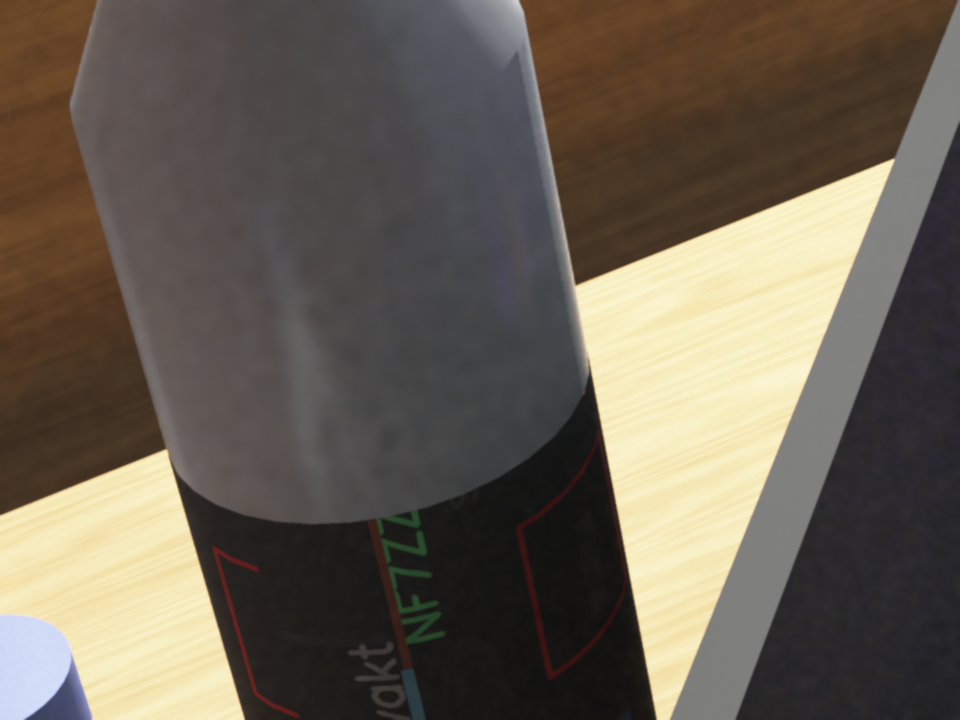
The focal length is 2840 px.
What's the range from the camera to pixel (x=357, y=647)? In centimeters, please.
=> 56.1cm
how about pixel (x=874, y=559), is it farther than 30cm from the camera
Return a boolean.
=> True
Identify the one closer to the camera: pixel (x=922, y=474) or pixel (x=571, y=119).
=> Pixel (x=922, y=474)
Would you say pixel (x=86, y=1) sits under 120cm away from the camera? Return a boolean.
=> True
